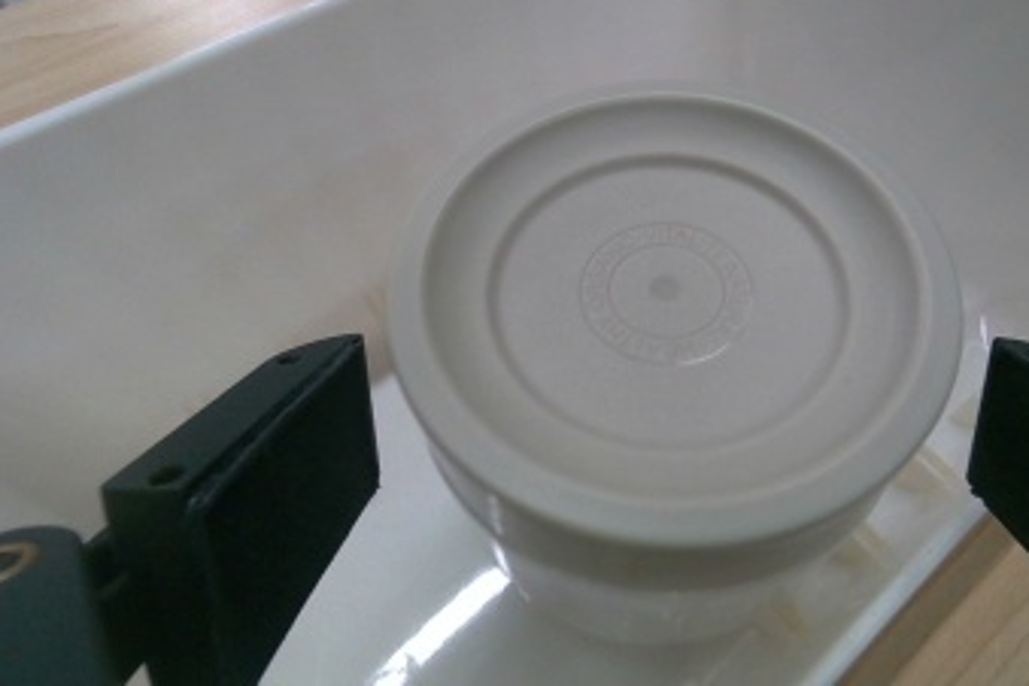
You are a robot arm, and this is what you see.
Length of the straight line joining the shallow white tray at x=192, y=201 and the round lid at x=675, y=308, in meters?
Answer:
0.103 metres
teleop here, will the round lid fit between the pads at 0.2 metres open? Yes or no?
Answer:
Yes
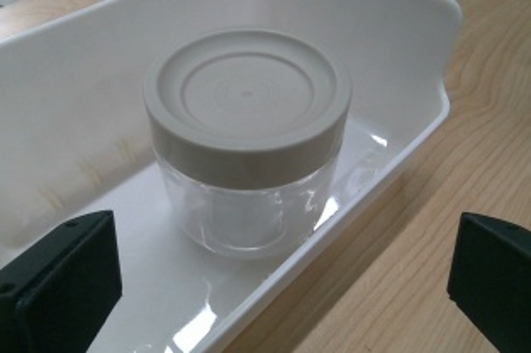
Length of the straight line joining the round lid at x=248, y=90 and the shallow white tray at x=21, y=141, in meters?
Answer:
0.117 metres
